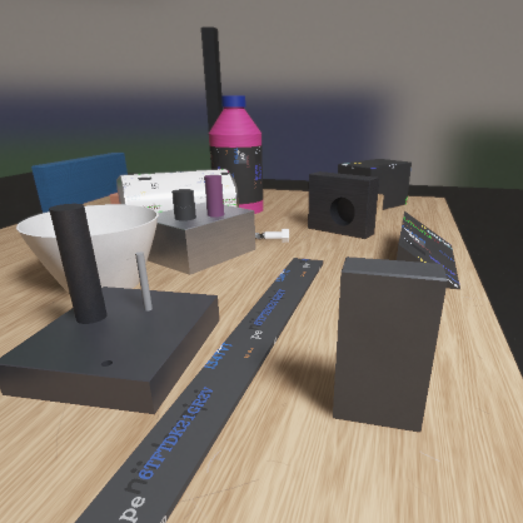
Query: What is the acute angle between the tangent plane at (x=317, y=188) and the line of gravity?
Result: 0°
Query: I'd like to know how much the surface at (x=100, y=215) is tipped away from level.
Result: 72°
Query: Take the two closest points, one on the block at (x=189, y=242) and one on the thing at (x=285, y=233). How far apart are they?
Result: 0.3 inches
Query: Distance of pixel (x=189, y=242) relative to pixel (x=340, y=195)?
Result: 7.3 inches
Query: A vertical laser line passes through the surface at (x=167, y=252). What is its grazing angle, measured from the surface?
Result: 0°
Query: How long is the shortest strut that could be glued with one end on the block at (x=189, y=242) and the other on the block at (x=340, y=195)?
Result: 3.8 inches
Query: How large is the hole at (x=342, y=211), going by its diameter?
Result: 1.2 inches
